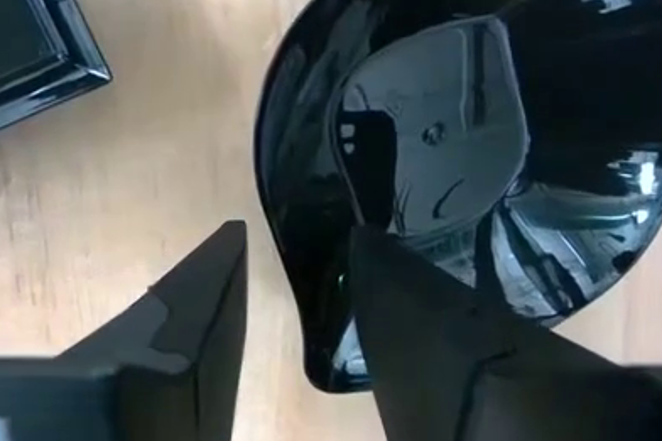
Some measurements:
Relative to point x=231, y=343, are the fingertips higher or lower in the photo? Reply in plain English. In the photo, the fingertips appear higher than point x=231, y=343.
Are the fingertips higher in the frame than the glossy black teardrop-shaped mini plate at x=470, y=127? No.
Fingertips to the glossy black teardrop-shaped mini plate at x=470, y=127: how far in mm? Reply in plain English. Straight-line range from the fingertips to the glossy black teardrop-shaped mini plate at x=470, y=127: 44 mm.
